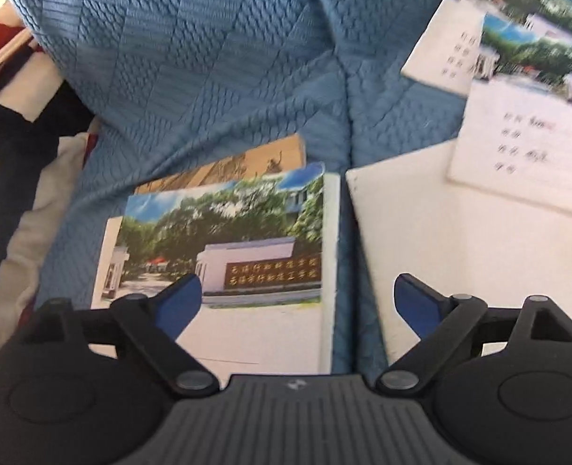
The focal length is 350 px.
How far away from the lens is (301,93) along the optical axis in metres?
0.291

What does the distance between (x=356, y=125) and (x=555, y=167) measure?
159mm

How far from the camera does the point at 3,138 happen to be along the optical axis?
0.989 feet

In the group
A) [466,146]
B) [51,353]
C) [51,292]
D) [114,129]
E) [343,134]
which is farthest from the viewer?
[114,129]

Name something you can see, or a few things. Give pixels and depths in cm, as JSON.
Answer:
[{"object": "blue quilted sofa cover", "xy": [208, 45], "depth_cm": 33.2}, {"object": "plain white sheet", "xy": [490, 253], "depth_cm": 18.3}, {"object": "tan book", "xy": [255, 163], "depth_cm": 27.1}]

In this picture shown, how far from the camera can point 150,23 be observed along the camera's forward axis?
0.312m

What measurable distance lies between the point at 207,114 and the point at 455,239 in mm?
275

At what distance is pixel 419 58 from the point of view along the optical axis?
0.865 ft

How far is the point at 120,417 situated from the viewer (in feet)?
0.155

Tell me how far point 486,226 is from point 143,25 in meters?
0.380

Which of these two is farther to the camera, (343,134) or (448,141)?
(343,134)

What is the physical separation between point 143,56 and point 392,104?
0.933 ft

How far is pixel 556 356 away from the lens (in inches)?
2.10

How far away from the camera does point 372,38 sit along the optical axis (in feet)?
0.932

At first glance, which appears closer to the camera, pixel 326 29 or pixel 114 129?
pixel 326 29

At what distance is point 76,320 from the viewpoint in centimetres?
7.5

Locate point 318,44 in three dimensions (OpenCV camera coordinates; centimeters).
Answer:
(3.2, -18.5, 30.9)

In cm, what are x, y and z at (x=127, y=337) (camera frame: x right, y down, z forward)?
(-3.7, 2.5, 7.3)
